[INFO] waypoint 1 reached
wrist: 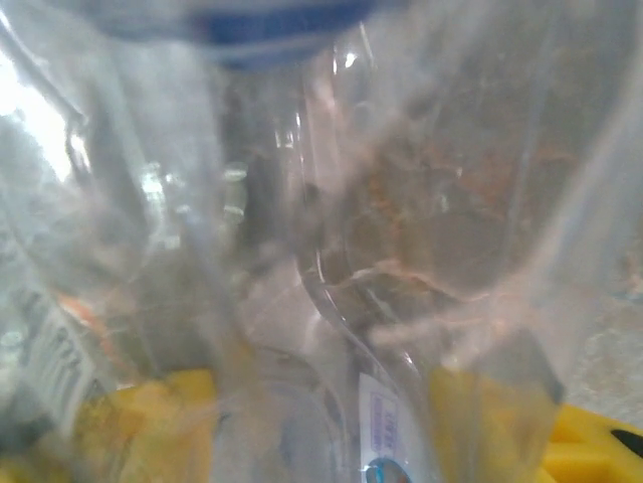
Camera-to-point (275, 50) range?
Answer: about 0.062 meters
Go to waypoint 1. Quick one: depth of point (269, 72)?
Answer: about 0.063 meters
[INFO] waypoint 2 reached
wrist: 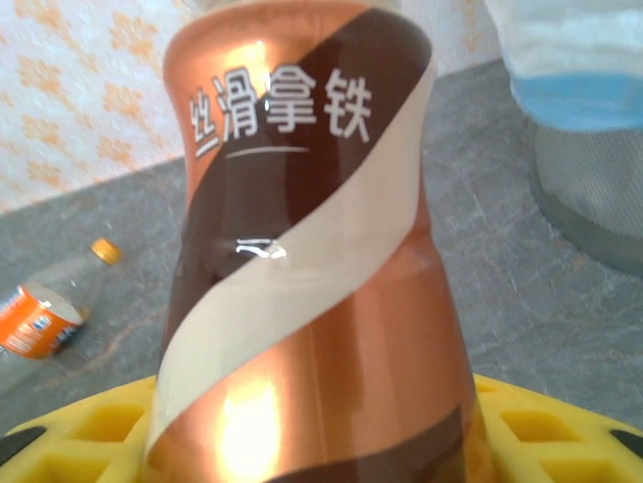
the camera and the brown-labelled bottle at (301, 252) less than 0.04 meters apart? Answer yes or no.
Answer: no
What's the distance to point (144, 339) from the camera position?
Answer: about 0.395 meters
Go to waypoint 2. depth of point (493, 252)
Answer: about 0.318 meters
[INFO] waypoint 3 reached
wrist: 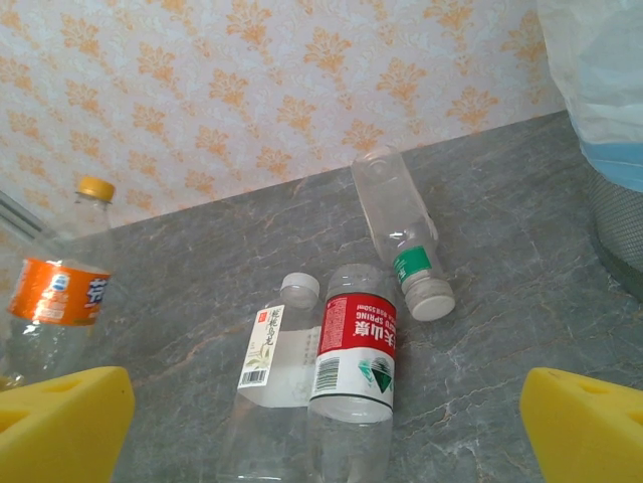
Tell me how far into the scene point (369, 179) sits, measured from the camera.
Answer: about 0.439 meters
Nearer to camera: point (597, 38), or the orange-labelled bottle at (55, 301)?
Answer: point (597, 38)
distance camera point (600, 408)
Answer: about 0.070 meters
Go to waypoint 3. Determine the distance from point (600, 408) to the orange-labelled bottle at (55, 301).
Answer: about 0.357 meters
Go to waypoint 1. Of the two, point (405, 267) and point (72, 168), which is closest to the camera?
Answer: point (72, 168)
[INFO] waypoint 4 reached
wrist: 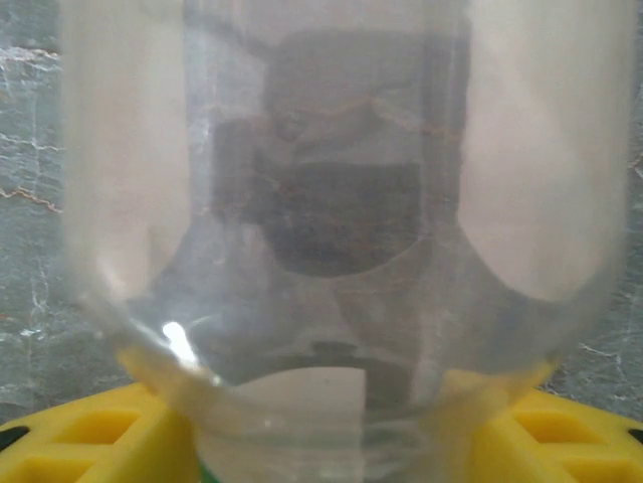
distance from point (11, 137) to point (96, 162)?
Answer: about 0.020 meters
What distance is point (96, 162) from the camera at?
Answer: about 0.090 meters
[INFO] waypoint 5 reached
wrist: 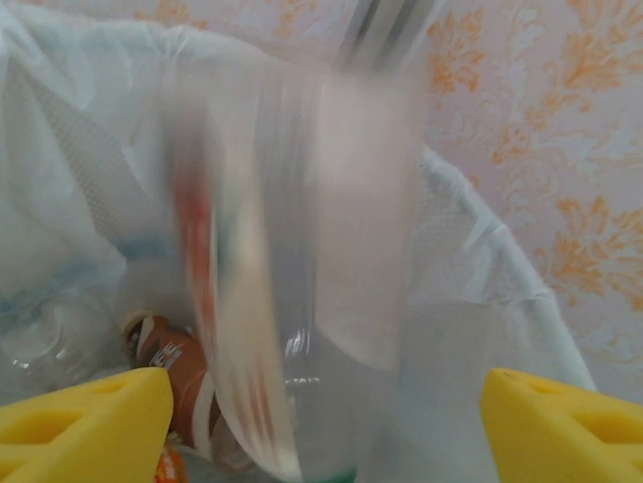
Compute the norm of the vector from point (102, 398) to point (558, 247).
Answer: about 0.207 meters
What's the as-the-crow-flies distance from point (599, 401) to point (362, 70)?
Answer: about 0.267 meters
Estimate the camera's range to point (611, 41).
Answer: about 0.167 meters
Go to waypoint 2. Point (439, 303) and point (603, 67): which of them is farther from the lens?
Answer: point (603, 67)
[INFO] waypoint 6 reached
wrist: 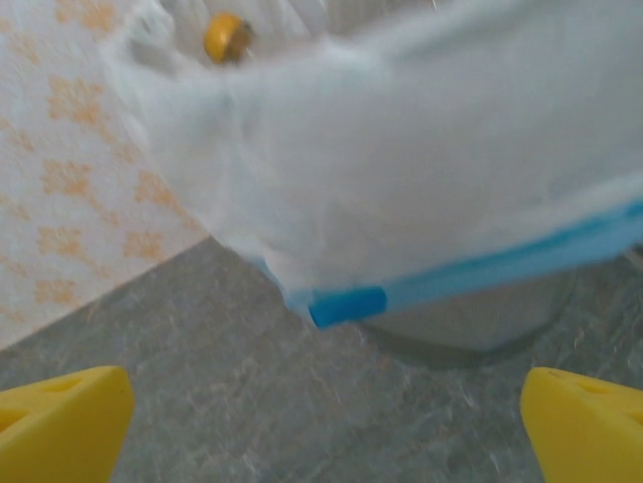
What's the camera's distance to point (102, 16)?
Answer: about 0.352 meters
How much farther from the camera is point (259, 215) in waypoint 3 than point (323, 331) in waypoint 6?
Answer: 0.202 meters
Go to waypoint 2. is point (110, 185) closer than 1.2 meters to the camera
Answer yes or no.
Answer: yes
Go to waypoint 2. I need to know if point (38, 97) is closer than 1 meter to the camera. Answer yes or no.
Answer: yes
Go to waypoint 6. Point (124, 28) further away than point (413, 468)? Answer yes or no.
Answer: no
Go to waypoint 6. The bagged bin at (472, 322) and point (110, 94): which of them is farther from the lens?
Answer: point (110, 94)
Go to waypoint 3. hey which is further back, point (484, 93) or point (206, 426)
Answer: point (484, 93)
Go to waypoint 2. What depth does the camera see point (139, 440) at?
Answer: about 0.061 meters
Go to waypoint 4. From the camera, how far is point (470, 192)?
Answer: about 0.090 meters
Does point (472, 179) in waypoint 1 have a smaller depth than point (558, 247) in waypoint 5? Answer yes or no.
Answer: yes
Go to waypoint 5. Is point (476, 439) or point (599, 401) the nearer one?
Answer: point (599, 401)
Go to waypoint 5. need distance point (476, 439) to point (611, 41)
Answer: about 0.176 meters
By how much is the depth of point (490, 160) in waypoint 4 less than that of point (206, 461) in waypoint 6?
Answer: 0.253 meters
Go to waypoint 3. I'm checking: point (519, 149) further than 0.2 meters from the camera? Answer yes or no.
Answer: yes
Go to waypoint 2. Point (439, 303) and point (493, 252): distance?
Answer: about 0.282 meters
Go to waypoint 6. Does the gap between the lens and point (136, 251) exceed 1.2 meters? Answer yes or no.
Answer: no
